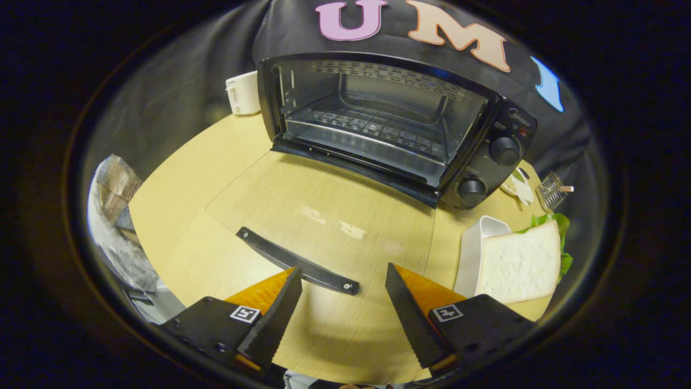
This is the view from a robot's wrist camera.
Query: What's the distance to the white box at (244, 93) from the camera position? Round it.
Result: 33 centimetres.
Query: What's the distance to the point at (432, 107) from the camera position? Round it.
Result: 32 centimetres.
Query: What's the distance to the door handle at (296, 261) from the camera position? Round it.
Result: 17 centimetres.
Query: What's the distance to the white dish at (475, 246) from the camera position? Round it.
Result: 16 centimetres.
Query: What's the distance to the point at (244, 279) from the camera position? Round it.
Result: 17 centimetres.
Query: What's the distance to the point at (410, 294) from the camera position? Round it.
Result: 9 centimetres.
